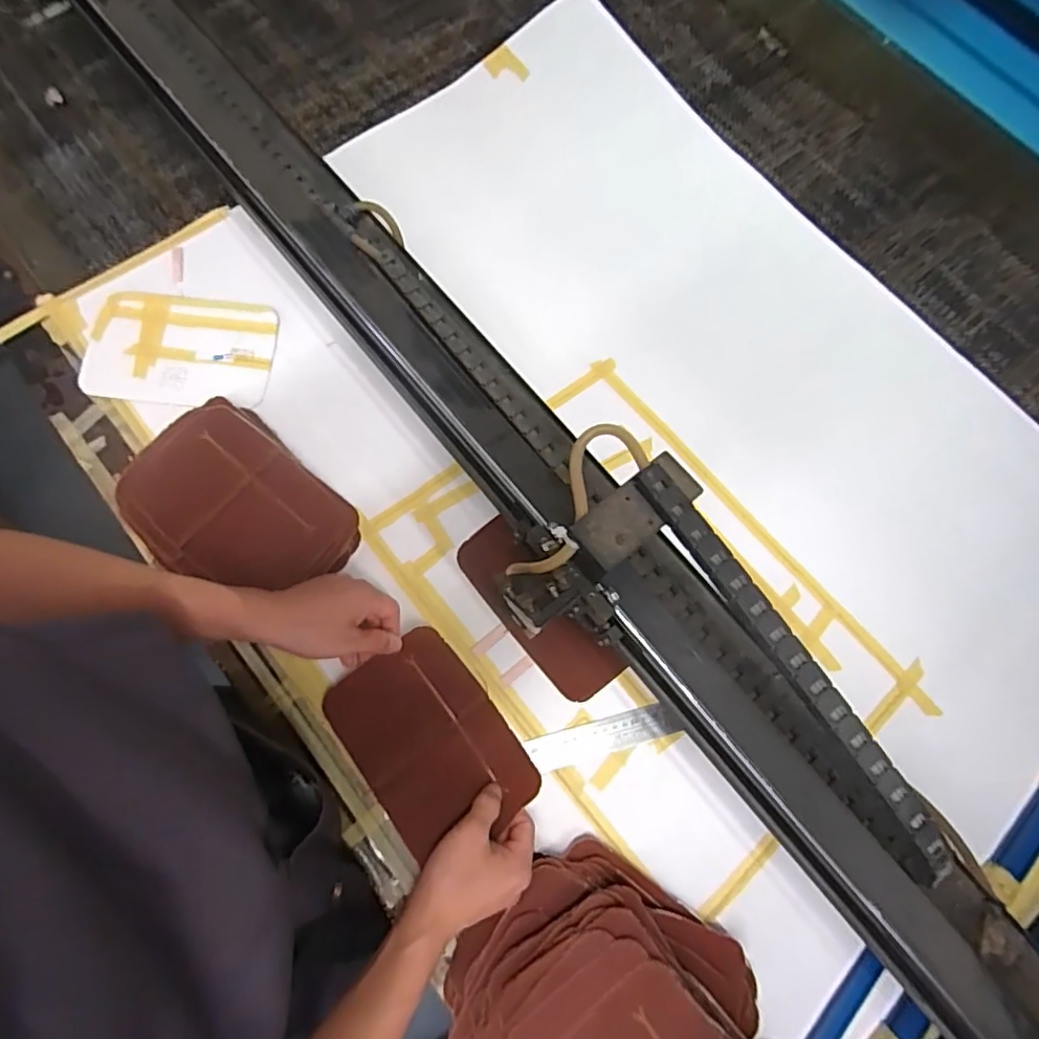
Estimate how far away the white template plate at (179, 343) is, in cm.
67.3
